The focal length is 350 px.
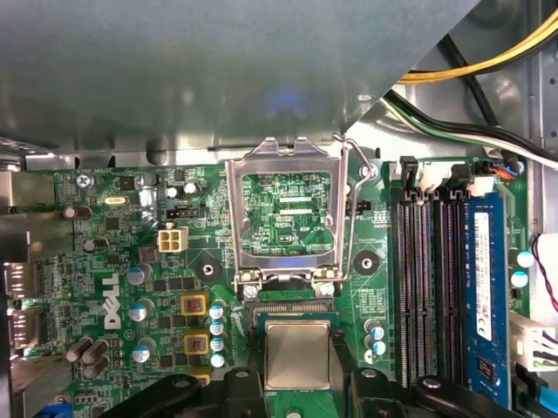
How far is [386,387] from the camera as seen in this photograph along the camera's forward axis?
0.329 feet

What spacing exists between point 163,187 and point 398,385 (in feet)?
0.42

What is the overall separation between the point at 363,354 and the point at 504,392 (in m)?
0.06

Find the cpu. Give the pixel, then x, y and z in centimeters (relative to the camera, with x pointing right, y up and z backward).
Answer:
(296, 353), at (0.8, -6.4, -15.8)

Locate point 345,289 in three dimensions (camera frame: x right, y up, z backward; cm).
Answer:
(3.2, -3.7, -16.8)

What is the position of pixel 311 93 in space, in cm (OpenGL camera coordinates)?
(0.9, 3.2, -9.2)

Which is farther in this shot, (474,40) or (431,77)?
(474,40)

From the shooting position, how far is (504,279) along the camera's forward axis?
13.6 centimetres

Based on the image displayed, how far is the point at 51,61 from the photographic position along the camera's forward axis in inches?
2.61

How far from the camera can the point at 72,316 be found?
0.16 metres

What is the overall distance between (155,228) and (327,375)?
10.6 cm

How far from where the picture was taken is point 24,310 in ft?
0.52

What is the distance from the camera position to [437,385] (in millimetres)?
105

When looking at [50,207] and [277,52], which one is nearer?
[277,52]

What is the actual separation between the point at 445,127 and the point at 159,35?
0.14 metres

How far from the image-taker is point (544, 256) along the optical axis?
0.18 m

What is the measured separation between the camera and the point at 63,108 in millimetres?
96

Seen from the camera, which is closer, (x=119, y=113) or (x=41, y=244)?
(x=119, y=113)

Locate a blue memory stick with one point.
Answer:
(487, 288)
